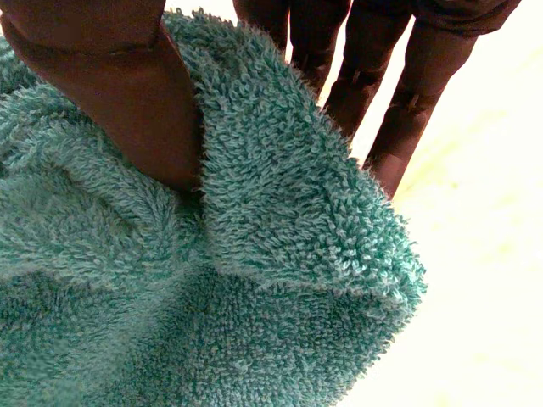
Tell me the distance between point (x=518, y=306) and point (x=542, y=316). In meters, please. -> 0.029 m.
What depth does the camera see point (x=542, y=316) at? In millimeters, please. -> 488 mm.
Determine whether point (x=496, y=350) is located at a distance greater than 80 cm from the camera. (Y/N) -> N.
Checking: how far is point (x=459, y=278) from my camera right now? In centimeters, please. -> 55.4 cm.
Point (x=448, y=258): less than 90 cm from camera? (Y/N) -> Y.
